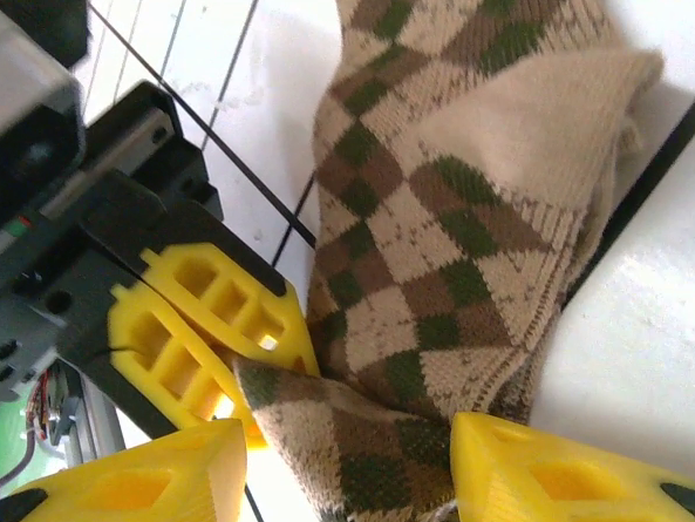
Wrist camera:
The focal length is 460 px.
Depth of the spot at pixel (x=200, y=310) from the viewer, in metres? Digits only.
0.124
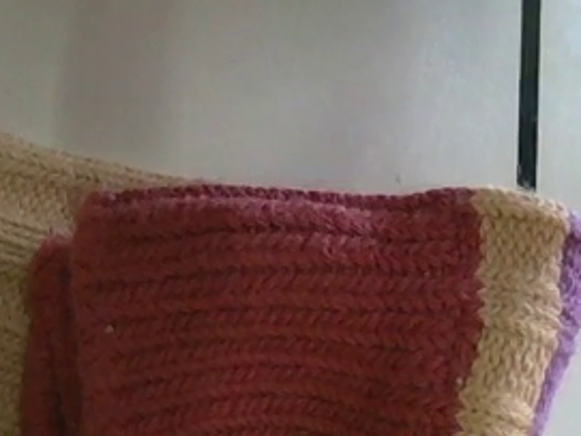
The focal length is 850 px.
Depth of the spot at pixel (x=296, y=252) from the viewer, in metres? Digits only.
0.085
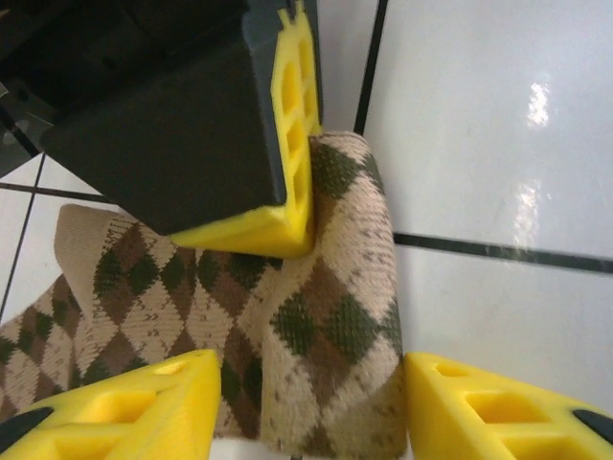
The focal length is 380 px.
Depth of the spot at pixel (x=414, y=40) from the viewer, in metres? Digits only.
0.124
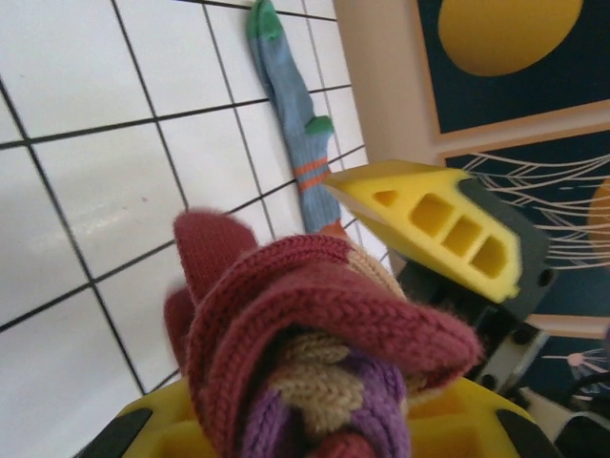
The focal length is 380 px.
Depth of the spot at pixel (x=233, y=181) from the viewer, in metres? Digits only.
0.384
